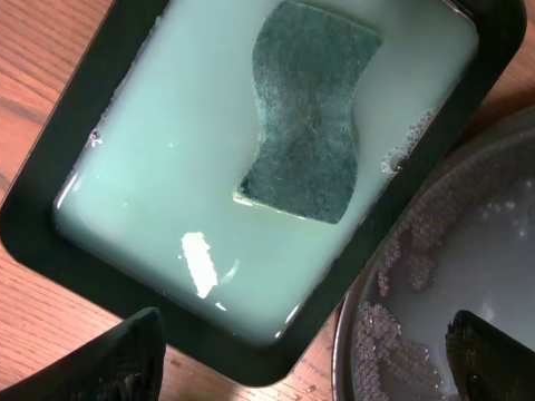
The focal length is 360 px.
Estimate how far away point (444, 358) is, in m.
0.259
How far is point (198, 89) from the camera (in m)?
0.222
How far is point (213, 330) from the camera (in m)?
0.247
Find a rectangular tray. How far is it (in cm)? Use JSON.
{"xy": [255, 367], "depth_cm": 24.2}
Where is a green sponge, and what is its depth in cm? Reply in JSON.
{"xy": [315, 49], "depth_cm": 19.7}
